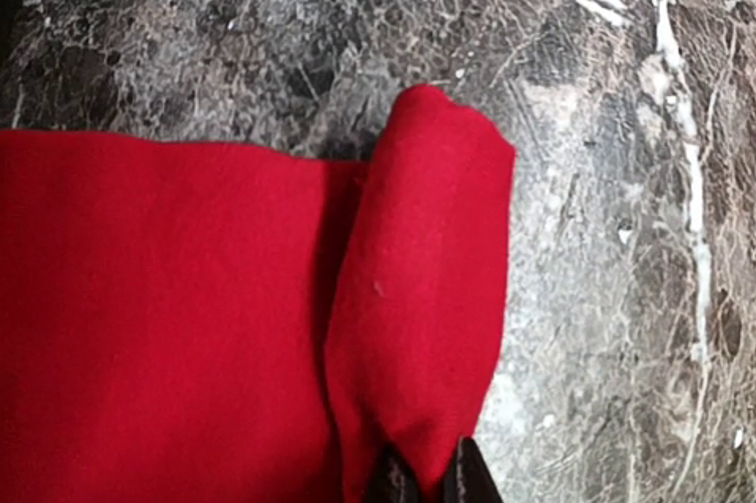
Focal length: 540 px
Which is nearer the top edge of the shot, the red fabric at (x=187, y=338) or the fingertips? the red fabric at (x=187, y=338)
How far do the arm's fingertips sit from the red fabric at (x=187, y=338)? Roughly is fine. approximately 5 cm
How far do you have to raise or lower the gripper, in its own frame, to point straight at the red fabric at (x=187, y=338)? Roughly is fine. 2 cm up
